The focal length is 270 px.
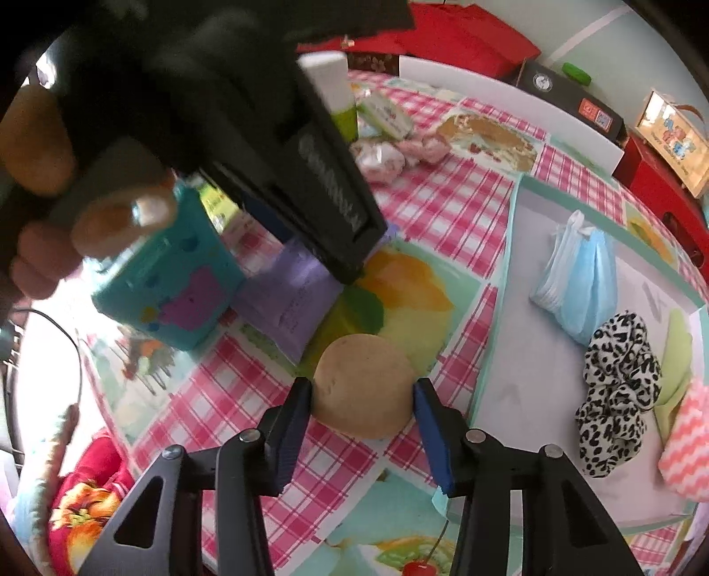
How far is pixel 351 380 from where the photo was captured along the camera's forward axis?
0.115m

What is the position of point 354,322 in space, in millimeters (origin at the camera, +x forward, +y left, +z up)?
(159, 3, -6)

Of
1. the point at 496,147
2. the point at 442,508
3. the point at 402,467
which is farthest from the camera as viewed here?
the point at 496,147

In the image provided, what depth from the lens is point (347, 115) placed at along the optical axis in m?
0.183

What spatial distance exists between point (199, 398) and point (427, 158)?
0.825 ft

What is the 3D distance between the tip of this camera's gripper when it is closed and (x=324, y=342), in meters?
0.039

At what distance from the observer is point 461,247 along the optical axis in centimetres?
17.6

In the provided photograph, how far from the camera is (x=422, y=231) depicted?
183 millimetres

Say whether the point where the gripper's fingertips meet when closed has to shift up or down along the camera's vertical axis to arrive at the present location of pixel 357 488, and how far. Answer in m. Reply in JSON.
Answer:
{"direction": "down", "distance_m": 0.056}

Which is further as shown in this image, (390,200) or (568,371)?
(390,200)

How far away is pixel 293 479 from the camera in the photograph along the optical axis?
0.408 feet

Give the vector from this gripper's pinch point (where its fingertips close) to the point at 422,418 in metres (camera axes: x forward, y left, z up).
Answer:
(-0.026, -0.025, -0.007)

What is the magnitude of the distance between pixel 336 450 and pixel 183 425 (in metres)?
0.101

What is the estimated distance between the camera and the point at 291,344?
0.144 metres

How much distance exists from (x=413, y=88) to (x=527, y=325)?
364 mm

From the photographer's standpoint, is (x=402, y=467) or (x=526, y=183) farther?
(x=526, y=183)

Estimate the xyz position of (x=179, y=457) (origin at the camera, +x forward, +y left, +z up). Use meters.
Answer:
(0.061, 0.054, -0.044)

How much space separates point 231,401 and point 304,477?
63 millimetres

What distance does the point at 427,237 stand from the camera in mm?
180

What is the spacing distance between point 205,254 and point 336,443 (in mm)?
122

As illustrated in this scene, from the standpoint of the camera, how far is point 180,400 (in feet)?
0.475

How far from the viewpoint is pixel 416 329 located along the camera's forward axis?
15.4 cm

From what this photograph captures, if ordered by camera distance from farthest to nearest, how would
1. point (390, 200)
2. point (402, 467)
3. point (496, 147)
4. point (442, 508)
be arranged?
point (496, 147) → point (390, 200) → point (402, 467) → point (442, 508)

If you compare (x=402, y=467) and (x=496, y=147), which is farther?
(x=496, y=147)

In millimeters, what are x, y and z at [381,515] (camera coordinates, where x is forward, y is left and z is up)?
(114, -12, -107)

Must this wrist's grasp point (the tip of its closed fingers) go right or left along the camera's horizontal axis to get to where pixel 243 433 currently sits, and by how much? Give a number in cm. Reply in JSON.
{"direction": "left", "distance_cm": 3.8}

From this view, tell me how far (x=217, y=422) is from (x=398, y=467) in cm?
10.8
